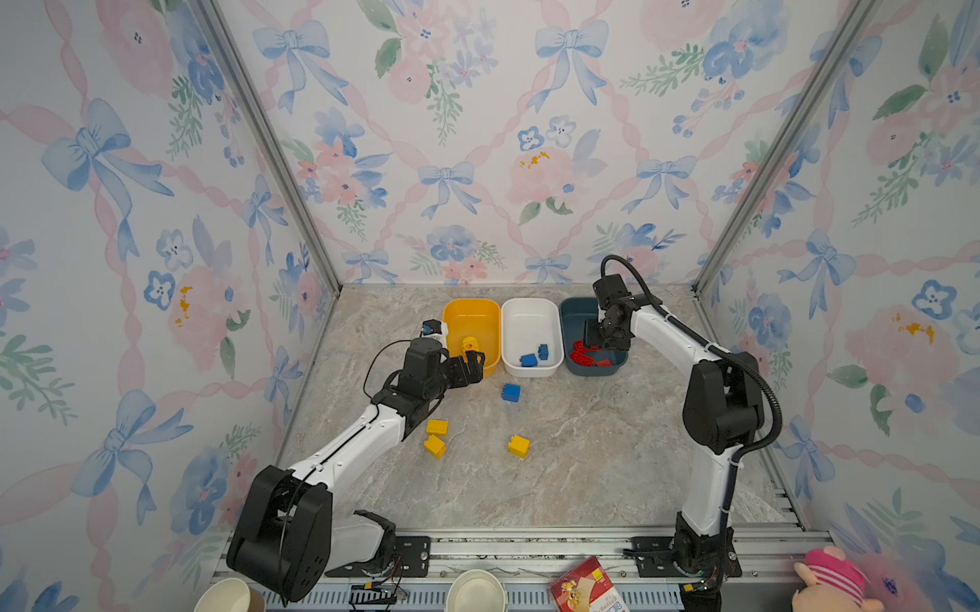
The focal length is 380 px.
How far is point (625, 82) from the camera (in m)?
0.825
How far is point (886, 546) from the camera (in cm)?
66.5
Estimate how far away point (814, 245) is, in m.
0.825
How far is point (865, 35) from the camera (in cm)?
71.4
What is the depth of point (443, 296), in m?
1.208
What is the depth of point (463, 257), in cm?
118.1
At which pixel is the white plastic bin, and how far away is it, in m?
(532, 330), 1.124 m
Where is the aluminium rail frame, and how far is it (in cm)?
(525, 558), 76.8 cm
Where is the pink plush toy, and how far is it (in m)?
(833, 582), 0.675 m
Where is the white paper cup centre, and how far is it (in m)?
(480, 590), 0.727 m
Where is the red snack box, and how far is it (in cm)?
(589, 587), 69.3 cm
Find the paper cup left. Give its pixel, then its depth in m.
(226, 592), 0.647 m
